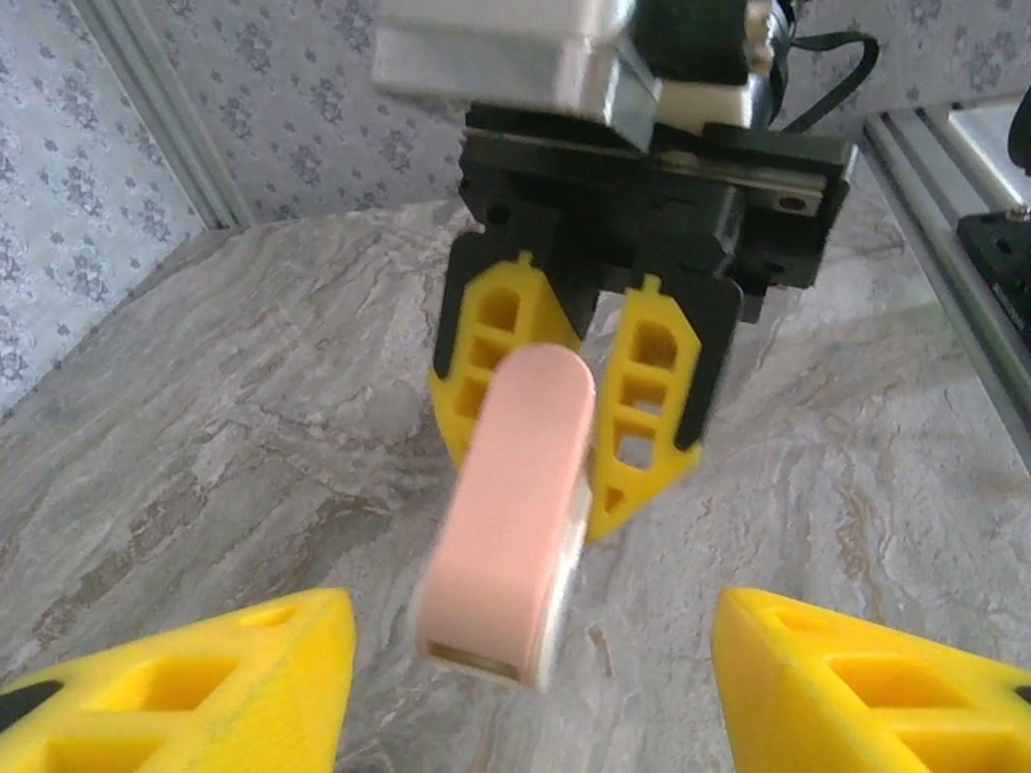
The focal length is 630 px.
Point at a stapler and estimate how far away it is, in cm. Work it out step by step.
Location: (516, 485)
Opposite edges: (474, 671), (556, 345)
Size in the image = √((556 - 474)² + (671 - 345)²) = 336 px
Actual size ≈ 6.6 cm
Depth = focal length × actual size / size in the image = 630 × 6.6 / 336 = 12.4 cm
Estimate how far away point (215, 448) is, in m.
0.436
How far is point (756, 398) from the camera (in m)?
0.366
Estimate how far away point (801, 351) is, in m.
0.386
